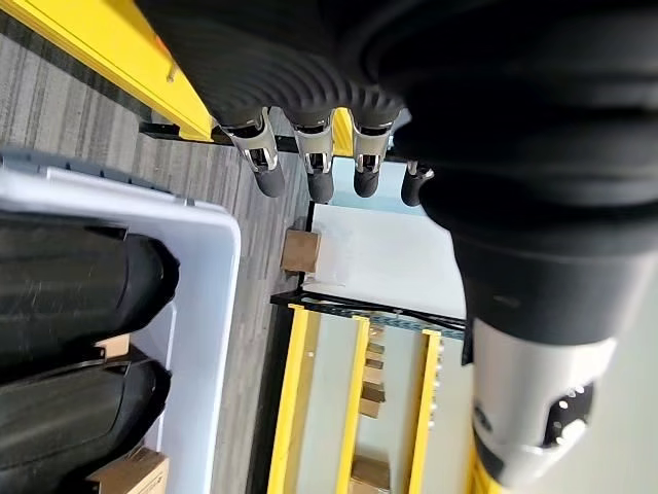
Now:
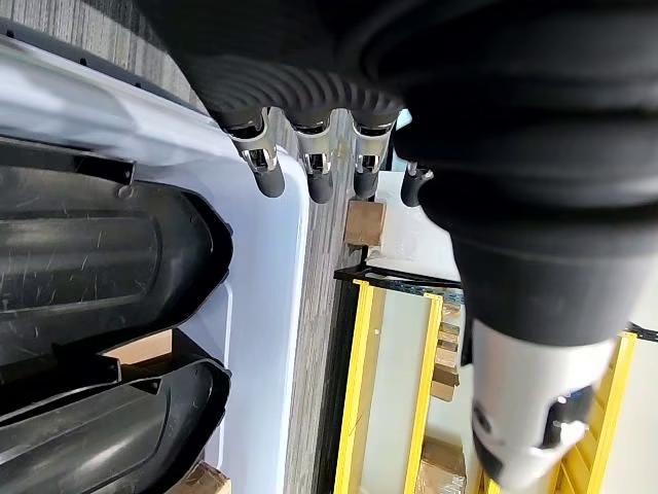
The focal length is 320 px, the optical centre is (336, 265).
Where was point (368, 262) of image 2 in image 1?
[304, 288]
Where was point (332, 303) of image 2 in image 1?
[267, 327]
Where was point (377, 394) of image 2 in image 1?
[310, 415]
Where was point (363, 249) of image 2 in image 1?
[300, 275]
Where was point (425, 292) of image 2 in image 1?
[353, 315]
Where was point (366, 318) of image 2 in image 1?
[301, 341]
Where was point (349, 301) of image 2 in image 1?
[283, 325]
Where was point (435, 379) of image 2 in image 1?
[363, 396]
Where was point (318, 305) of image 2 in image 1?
[253, 329]
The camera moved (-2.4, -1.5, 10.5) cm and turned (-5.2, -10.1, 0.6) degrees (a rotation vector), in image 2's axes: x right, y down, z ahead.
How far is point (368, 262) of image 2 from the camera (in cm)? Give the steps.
Match in image 1: (304, 288)
Lens distortion: small
Corrected for the turn = (304, 288) rotated by (5.2, 10.1, -0.6) degrees = (361, 259)
Shift in x = 361 - 368 = -7 px, too small to triangulate
Depth by eye: about 136.5 cm
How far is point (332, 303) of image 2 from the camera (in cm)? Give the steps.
Match in image 1: (267, 327)
Lens distortion: small
Corrected for the turn = (267, 327) rotated by (5.2, 10.1, -0.6) degrees = (325, 297)
Shift in x = 325 - 332 = -7 px, too small to triangulate
Depth by eye: about 117.5 cm
